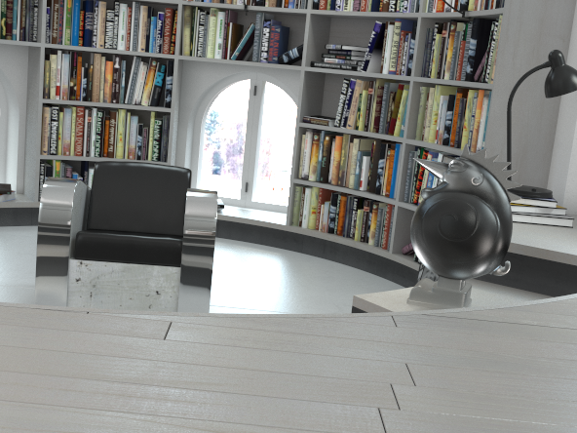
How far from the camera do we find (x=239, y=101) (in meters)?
29.3

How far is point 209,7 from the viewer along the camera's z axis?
243 inches

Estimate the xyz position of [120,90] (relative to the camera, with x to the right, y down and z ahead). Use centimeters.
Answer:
(-121, -91, 618)

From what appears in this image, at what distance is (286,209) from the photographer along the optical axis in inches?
260

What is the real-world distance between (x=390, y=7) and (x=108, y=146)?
222cm

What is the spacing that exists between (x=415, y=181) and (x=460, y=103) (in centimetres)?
61

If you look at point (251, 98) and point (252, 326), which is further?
point (251, 98)

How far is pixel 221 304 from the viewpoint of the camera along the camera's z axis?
4.60 metres

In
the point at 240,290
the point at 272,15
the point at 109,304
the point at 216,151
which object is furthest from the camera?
the point at 216,151

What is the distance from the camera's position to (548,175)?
4536 mm

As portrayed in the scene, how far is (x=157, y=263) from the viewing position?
4.01m

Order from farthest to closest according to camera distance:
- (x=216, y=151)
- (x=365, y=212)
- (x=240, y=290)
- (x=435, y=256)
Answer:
(x=216, y=151) > (x=365, y=212) > (x=240, y=290) > (x=435, y=256)

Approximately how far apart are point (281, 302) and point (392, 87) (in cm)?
170

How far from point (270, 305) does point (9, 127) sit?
281 cm

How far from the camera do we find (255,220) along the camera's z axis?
20.4 ft

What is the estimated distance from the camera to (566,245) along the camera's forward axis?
3435 mm

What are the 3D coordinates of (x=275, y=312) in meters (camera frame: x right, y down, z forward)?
(-0.07, 0.51, 4.56)

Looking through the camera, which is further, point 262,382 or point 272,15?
point 272,15

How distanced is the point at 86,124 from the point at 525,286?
12.3 ft

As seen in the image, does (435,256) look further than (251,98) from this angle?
No

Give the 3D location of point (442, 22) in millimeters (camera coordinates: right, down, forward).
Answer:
(940, -1180, 5350)

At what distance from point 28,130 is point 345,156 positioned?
230 centimetres

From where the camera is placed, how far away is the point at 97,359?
167cm
